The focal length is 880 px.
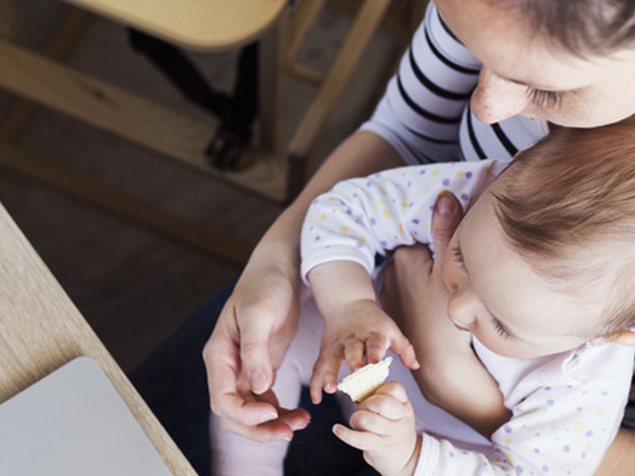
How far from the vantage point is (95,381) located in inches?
30.3

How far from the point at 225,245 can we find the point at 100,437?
106 centimetres

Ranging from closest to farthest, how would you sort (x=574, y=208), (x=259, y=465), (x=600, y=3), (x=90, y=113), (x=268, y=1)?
(x=600, y=3), (x=574, y=208), (x=259, y=465), (x=268, y=1), (x=90, y=113)

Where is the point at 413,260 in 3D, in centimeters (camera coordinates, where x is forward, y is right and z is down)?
(101, 11, 3)

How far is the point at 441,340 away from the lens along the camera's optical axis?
0.97m

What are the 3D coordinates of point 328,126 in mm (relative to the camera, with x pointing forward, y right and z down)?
(1954, 22, -240)

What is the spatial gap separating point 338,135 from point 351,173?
874 mm

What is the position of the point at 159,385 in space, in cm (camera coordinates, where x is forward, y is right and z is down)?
(107, -20, 18)

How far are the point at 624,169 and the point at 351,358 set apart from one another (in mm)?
288

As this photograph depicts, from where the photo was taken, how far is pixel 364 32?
1.76 metres

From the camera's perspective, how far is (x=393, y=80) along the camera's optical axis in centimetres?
110

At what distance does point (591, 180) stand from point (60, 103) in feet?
3.61

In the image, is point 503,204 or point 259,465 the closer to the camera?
point 503,204

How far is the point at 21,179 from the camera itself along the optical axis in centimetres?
187

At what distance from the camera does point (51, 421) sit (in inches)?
29.7

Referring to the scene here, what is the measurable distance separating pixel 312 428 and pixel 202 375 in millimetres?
149

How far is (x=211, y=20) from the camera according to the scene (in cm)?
122

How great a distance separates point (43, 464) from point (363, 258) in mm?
405

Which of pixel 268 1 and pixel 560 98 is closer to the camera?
pixel 560 98

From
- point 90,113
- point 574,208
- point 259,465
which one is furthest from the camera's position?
point 90,113

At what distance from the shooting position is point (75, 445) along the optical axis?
0.75m

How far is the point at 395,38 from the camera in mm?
2063

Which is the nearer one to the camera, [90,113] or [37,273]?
[37,273]
